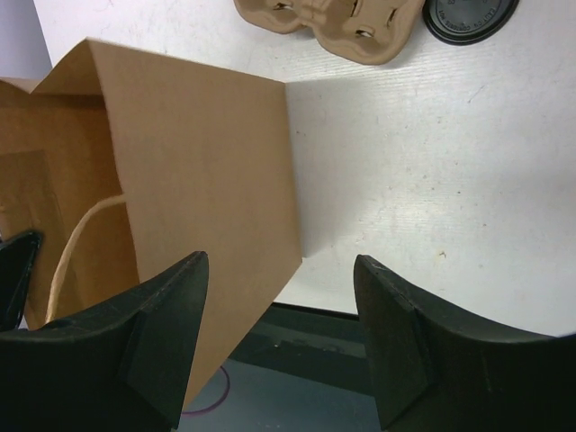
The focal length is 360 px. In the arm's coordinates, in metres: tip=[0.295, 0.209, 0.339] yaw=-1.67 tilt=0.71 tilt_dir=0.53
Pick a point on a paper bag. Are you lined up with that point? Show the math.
Paper bag: at (186, 137)
Going straight down, the gripper lands at: (406, 155)
Offset right in the image ≈ -0.131 m
Offset up in the image ≈ 0.035 m
Image right, in the arm's axes = (cos(yaw), sin(yaw)) = (cos(-1.67), sin(-1.67)) = (-0.099, -0.995)
Image up, in the arm's axes = (-sin(yaw), cos(yaw)) = (0.995, -0.099)
Move = offset right · image right + offset up · image up = -0.131 · (-0.099, -0.995) + 0.035 · (0.995, -0.099) = (0.048, 0.127) m
New position = tip + move = (0.295, 0.209) + (0.048, 0.127) = (0.343, 0.336) m
Length of the move = √(0.048² + 0.127²) = 0.136 m
Lined up (within 0.02 m)? 0.136 ≥ 0.02, so no
